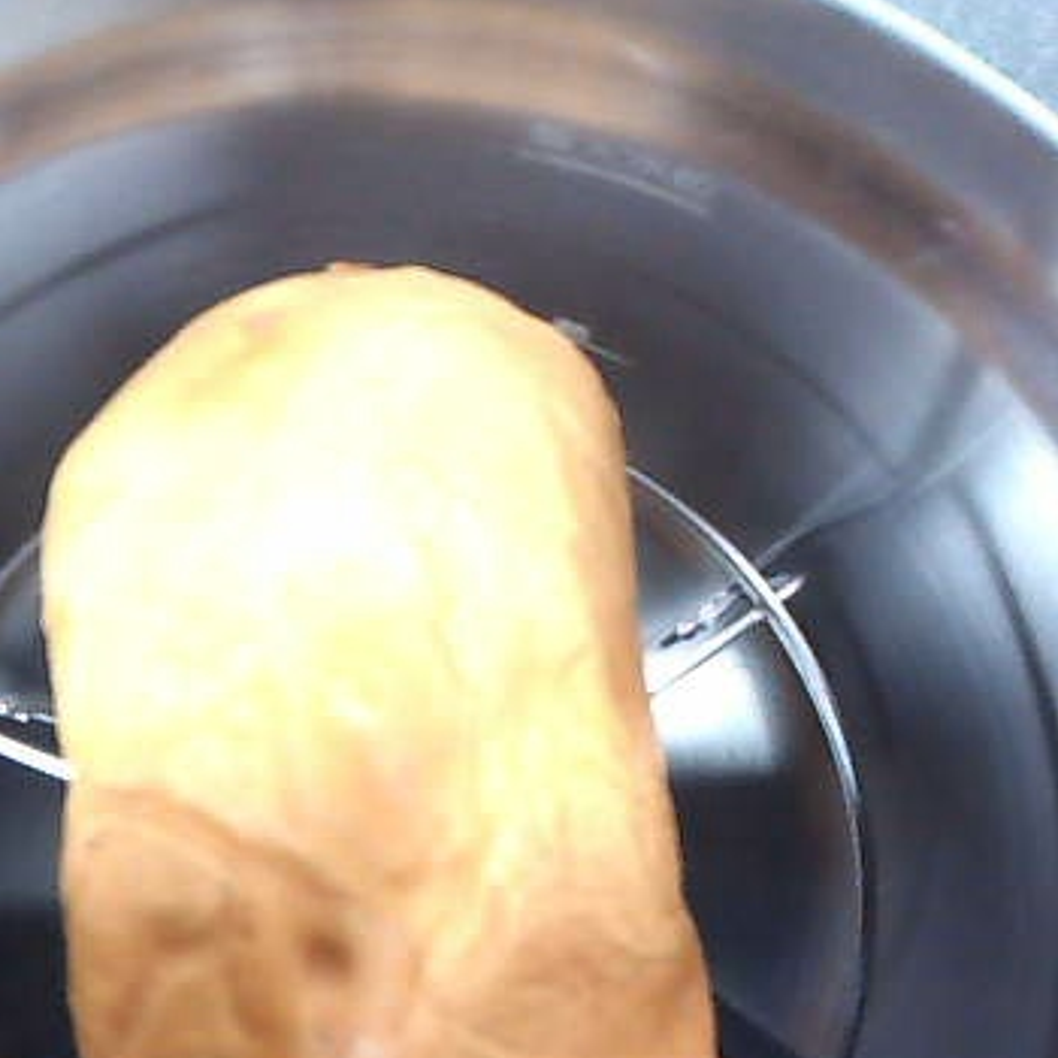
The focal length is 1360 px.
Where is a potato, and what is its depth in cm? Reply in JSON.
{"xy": [388, 971], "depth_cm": 9.6}
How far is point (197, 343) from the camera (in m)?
0.111
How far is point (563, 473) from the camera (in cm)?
10.7
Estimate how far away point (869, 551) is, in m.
0.195
